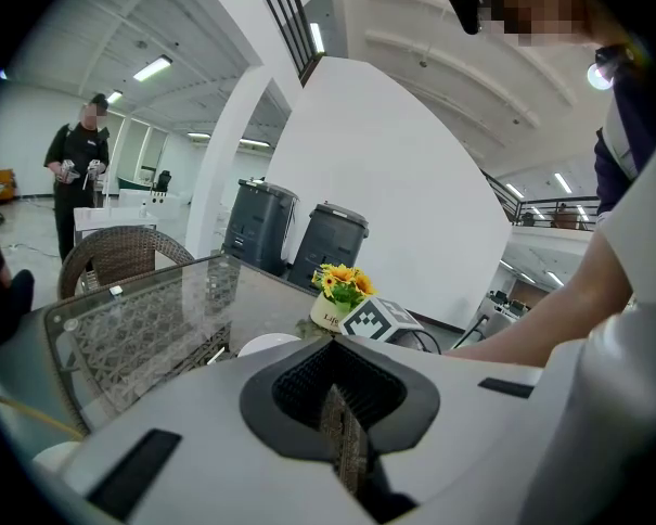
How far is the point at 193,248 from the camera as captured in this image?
1.45m

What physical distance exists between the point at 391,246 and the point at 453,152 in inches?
63.74

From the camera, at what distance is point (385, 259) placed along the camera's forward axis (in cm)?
207.9

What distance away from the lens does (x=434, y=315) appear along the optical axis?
2169mm

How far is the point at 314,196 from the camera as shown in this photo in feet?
6.58

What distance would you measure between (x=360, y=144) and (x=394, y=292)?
2.03 m

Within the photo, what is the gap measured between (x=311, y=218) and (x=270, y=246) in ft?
1.65

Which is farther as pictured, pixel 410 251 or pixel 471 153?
pixel 471 153

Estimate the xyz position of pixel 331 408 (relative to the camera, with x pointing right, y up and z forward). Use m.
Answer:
(0.004, -0.232, 0.211)

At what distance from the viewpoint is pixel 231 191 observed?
13.781ft

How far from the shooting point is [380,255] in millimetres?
2075

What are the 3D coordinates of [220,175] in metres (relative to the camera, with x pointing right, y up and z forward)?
(-1.071, 0.859, 1.337)

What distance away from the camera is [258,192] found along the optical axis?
135.8 centimetres

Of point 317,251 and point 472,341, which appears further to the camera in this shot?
point 472,341

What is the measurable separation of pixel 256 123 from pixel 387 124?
111.40 inches

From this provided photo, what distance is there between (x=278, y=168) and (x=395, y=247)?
190.5cm

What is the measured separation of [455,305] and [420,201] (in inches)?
65.68

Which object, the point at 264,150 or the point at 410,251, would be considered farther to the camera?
the point at 264,150

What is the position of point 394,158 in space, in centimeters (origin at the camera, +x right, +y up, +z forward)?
(83.7, 131.5, 176.9)

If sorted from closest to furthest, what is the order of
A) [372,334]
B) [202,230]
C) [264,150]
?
[372,334]
[202,230]
[264,150]

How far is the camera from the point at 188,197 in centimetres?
425.7

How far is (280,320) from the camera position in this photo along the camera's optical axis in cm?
37.7

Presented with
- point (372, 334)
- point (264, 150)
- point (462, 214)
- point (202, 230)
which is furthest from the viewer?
point (264, 150)
